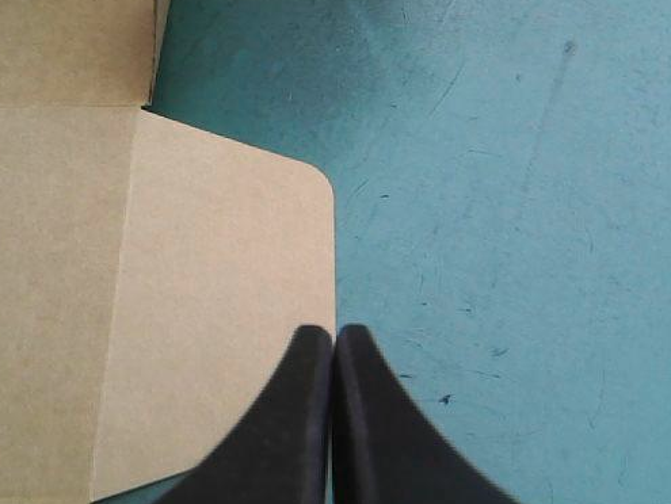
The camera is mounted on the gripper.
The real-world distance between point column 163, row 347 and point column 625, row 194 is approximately 23.6 cm.
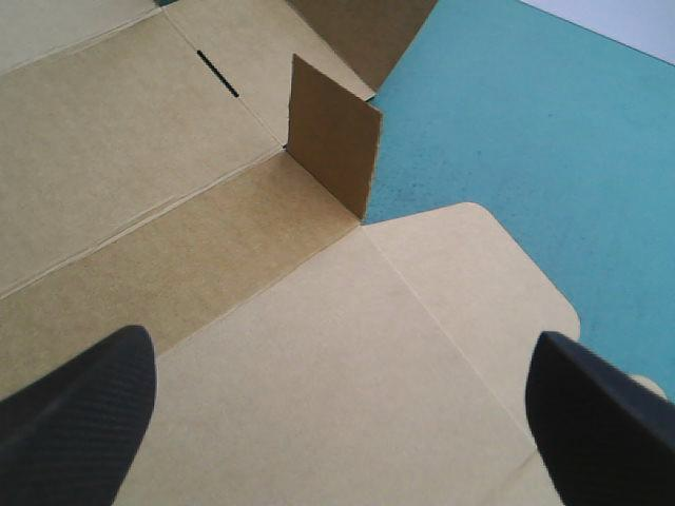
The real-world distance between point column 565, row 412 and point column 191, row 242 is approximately 30.0 cm.
